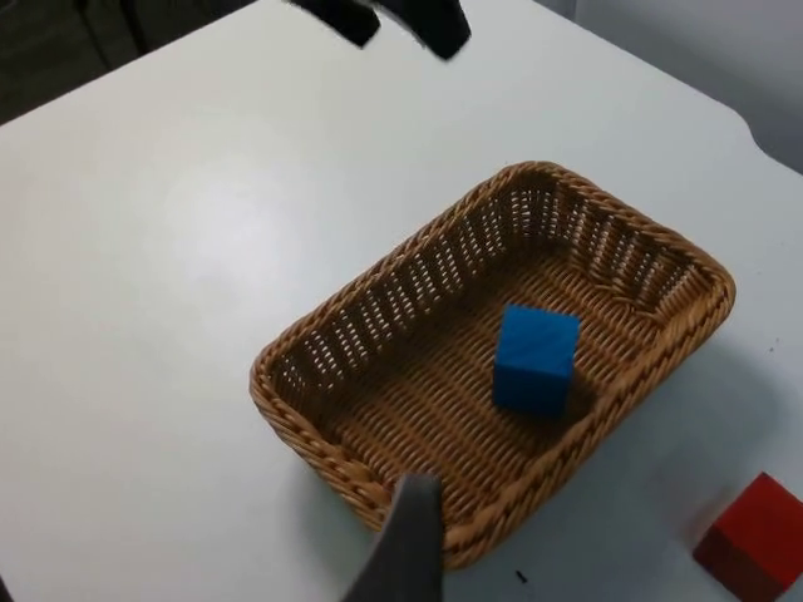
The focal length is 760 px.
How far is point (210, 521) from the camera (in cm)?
50.4
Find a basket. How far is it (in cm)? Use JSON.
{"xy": [365, 337], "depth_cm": 55.2}
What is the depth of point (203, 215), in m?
0.677
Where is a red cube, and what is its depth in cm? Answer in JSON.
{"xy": [753, 538], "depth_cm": 43.0}
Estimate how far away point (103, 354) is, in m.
0.590
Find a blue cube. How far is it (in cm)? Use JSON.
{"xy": [537, 361], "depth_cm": 49.1}
